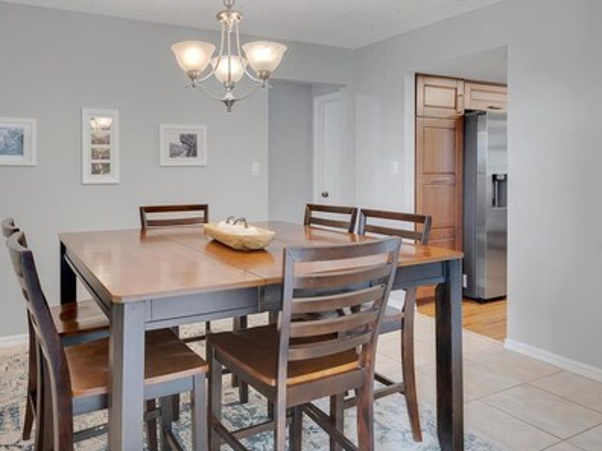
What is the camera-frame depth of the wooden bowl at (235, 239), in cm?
194.9
